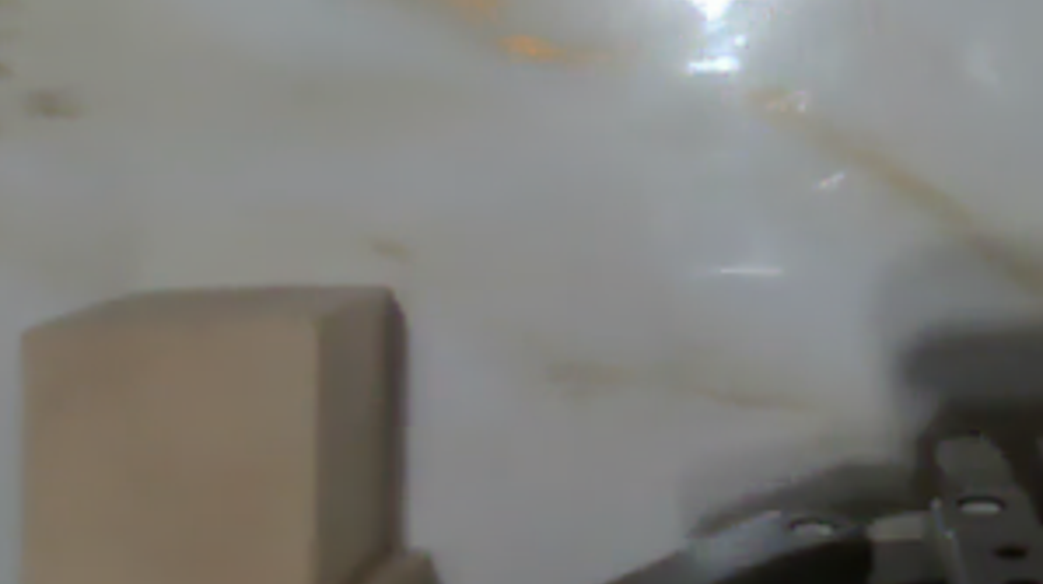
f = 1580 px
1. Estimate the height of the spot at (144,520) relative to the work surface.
It's 50 mm up.
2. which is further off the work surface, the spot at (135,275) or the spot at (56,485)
It's the spot at (56,485).
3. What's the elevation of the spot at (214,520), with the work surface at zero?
It's 50 mm up.
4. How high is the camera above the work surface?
It's 305 mm up.
